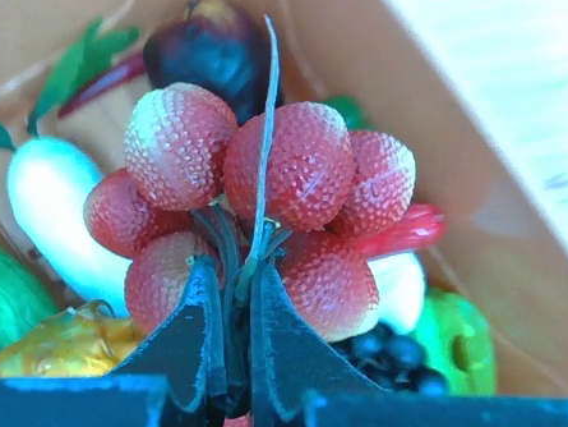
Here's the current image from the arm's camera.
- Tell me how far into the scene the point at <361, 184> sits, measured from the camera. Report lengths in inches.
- 6.5 inches.
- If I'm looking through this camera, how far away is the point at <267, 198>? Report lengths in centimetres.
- 14.9 centimetres.
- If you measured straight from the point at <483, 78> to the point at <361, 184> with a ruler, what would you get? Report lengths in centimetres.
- 29.8 centimetres.
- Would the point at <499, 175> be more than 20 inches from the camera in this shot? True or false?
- False.
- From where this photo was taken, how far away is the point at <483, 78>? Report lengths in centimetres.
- 41.9 centimetres.
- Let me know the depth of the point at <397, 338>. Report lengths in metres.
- 0.292 metres.
